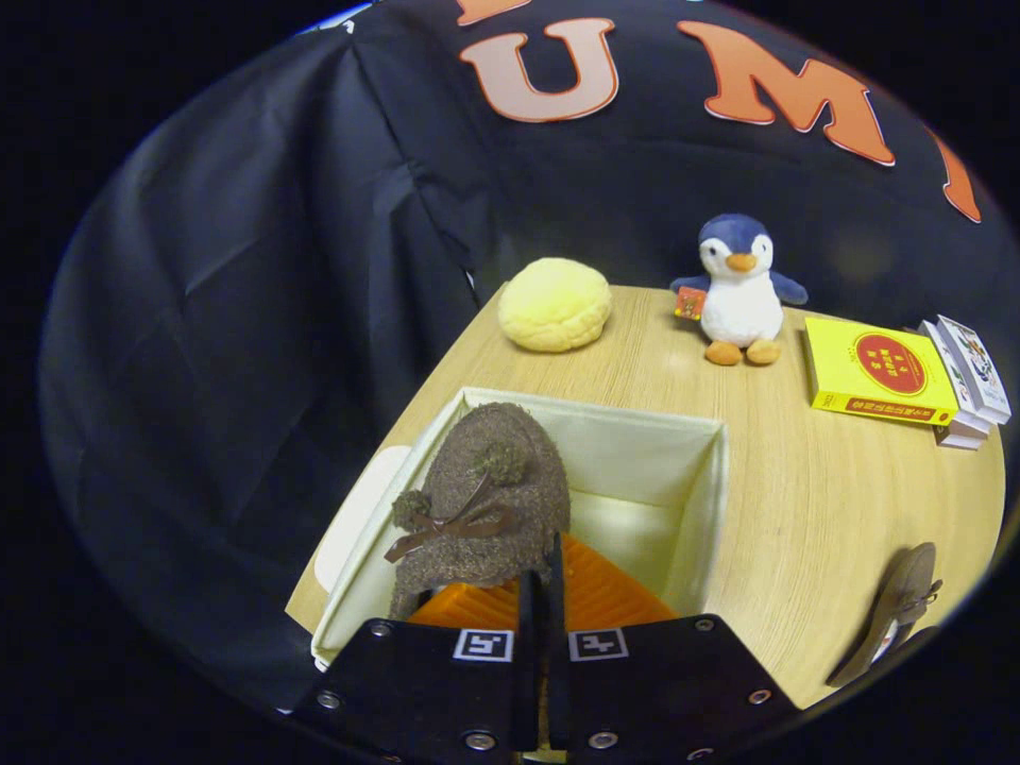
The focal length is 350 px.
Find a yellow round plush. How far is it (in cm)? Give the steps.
Position in the image: (555, 305)
Edge pixels: (498, 305), (612, 305)
Size in pixels = 612 - 498 = 114 px
Real size ≈ 15.8 cm
Distance = focal length × real size / size in pixels = 350 × 15.8 / 114 = 48.5 cm
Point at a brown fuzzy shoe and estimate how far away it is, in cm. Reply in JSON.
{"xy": [491, 499], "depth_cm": 12.4}
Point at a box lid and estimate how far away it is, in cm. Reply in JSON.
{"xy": [353, 521], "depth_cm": 34.5}
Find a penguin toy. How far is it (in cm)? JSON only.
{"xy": [738, 292], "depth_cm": 38.3}
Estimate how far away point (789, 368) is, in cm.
41.2
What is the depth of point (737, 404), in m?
0.40
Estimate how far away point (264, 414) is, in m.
0.55
